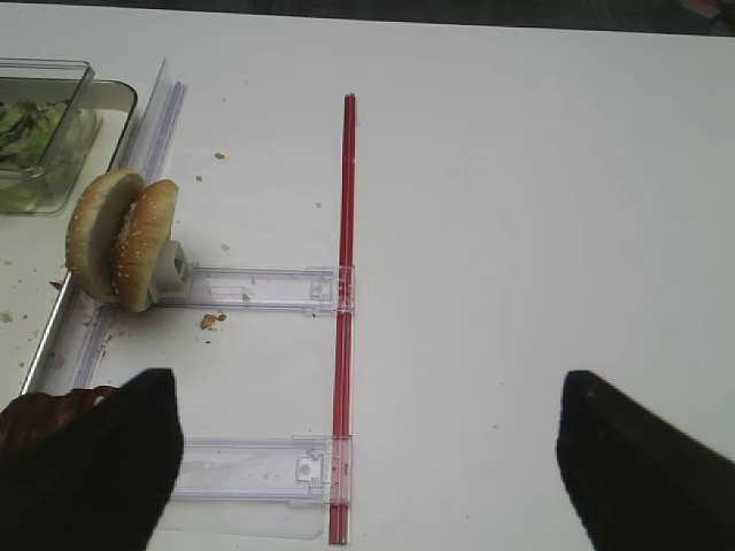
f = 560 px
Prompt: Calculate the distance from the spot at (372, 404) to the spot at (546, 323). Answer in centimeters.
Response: approx. 14.2 centimetres

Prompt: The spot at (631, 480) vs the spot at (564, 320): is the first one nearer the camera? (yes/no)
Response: yes

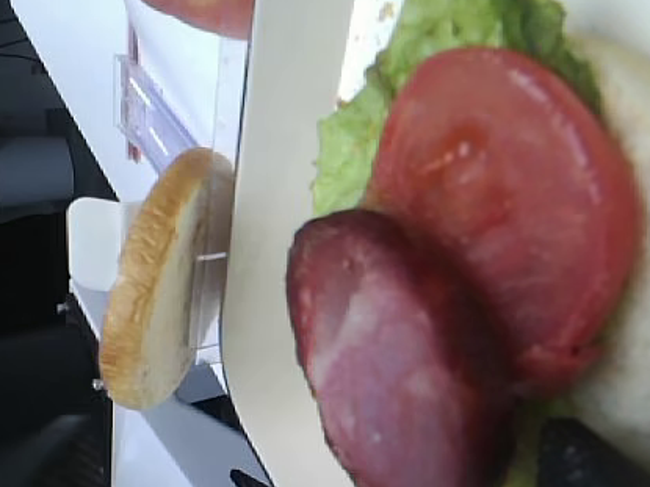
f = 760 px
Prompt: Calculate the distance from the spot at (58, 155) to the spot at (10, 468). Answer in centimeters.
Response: approx. 337.1 centimetres

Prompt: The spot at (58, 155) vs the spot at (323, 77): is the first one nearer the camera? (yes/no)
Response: no

